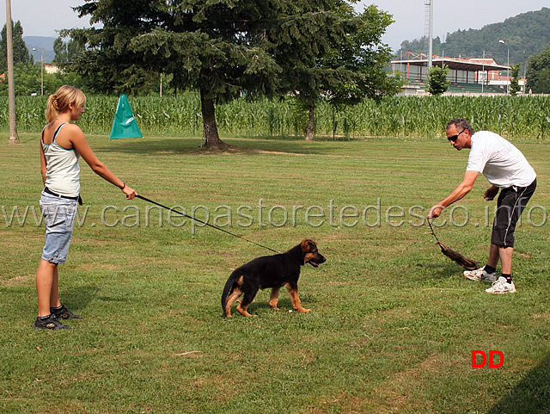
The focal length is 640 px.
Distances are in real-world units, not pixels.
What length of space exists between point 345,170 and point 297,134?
21.8 metres

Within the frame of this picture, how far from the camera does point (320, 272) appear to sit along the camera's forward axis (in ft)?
26.4

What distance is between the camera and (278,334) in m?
5.57

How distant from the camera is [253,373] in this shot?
4.68 metres

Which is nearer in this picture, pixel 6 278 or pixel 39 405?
pixel 39 405

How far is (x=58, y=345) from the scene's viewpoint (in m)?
5.24

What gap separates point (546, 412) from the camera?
13.1 feet

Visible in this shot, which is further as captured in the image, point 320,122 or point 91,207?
point 320,122

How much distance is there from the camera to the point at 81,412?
4074 mm

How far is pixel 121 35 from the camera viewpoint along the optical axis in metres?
23.9

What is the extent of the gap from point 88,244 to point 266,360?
5.50 metres

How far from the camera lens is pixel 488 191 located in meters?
7.44

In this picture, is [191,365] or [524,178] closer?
[191,365]

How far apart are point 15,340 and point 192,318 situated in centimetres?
155

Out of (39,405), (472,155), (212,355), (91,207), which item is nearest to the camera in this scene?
(39,405)

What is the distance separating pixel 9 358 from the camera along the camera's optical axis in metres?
4.94

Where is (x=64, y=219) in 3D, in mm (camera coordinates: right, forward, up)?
(-1827, 5531, -104)

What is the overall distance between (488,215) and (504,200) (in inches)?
210

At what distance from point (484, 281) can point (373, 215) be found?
4.64 m

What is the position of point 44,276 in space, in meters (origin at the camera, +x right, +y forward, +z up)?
(-2.02, 5.60, -0.61)

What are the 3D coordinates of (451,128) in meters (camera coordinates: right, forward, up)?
(1.87, 6.78, 0.83)

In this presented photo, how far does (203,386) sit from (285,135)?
3667 centimetres

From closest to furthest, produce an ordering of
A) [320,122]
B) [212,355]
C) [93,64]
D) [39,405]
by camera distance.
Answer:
1. [39,405]
2. [212,355]
3. [93,64]
4. [320,122]
